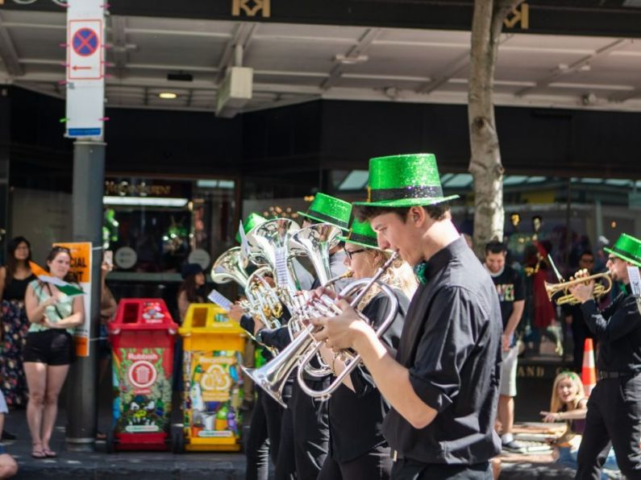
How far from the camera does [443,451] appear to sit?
11.1ft

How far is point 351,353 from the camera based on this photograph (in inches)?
156

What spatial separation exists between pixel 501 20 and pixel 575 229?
17.2 feet

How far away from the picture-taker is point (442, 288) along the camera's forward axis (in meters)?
3.35

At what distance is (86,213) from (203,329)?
1409 mm

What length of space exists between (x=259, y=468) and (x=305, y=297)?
2672 millimetres

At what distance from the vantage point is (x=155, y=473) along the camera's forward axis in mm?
8469

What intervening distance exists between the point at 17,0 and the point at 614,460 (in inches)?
254

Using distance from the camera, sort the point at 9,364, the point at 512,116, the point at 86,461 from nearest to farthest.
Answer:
the point at 86,461
the point at 9,364
the point at 512,116

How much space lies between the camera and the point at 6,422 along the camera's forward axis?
1041cm

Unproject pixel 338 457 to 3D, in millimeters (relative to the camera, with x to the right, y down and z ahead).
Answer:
(78, 962, 4660)

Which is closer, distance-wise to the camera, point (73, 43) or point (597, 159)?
point (73, 43)

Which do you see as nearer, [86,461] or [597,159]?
[86,461]

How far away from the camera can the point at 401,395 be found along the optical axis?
3254 millimetres

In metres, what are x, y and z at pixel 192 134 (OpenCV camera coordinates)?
(-1.76, -1.44, 14.51)

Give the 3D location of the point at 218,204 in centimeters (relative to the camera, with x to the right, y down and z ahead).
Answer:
(-141, -50, 1472)

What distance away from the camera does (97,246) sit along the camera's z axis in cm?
906

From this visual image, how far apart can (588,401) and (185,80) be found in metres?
7.19

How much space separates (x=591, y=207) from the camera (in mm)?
13789

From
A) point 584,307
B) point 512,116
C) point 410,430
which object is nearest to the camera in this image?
point 410,430

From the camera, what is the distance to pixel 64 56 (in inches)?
461

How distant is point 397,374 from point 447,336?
7.7 inches

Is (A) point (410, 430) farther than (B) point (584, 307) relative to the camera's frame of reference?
No
